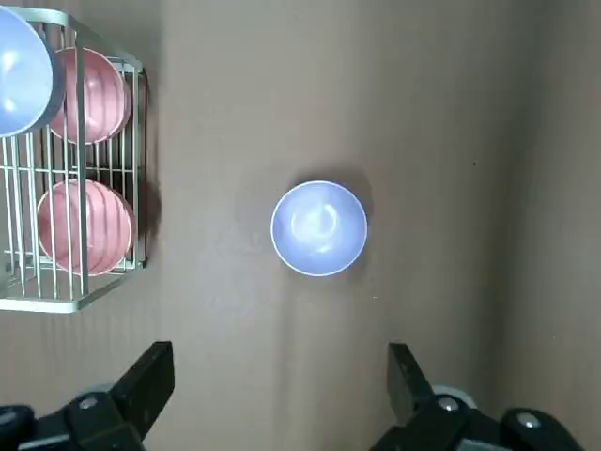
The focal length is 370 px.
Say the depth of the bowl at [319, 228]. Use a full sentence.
The bowl at [319, 228] appears at a camera distance of 55.4 cm.
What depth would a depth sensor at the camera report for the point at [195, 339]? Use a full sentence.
In camera coordinates, the point at [195, 339] has a depth of 59.8 cm.
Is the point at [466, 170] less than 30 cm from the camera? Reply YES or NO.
NO
